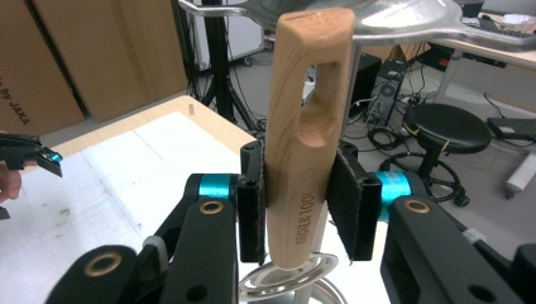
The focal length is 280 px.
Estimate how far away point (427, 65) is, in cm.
265.6
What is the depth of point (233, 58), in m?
2.56
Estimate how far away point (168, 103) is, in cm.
86.0
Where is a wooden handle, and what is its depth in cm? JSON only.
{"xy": [315, 32], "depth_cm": 6.7}
